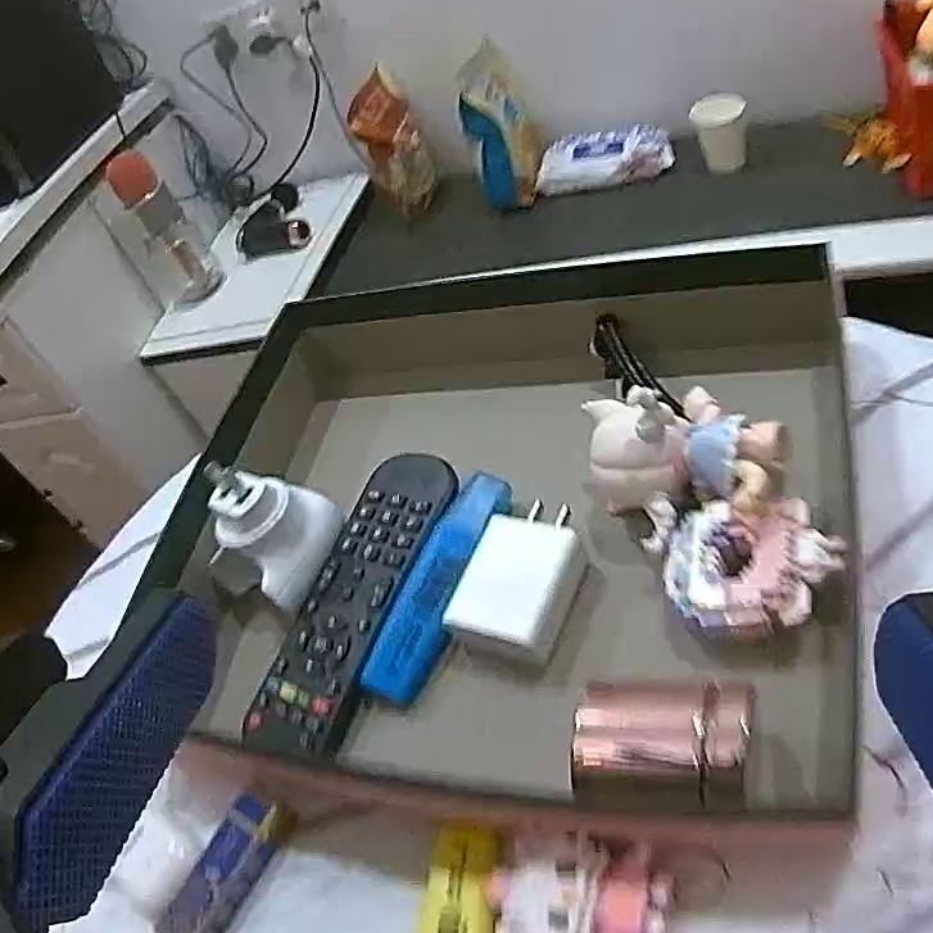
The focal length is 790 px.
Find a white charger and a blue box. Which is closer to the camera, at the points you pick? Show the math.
White charger: pixel (520, 588), depth: about 28.3 cm
Blue box: pixel (222, 877), depth: about 23.6 cm
Depths: 23.6 < 28.3
Answer: blue box
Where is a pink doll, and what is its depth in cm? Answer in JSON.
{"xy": [588, 902], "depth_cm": 19.9}
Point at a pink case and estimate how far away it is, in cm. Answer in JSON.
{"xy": [665, 738], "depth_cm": 20.6}
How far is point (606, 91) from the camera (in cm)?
112.1
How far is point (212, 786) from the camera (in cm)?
28.0
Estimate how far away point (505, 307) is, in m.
0.379
